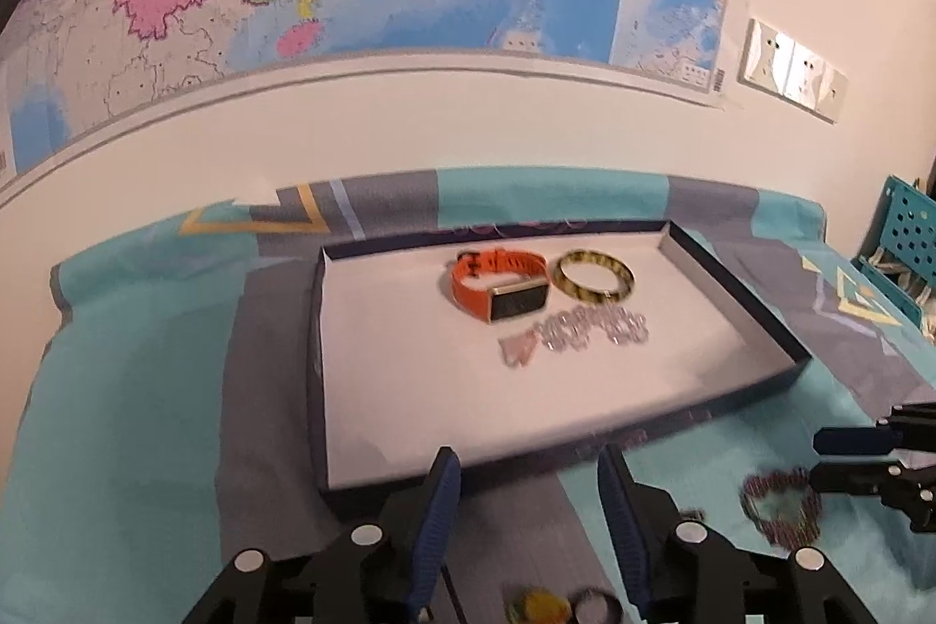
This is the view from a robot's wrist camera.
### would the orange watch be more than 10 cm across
no

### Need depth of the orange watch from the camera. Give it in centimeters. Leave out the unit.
25

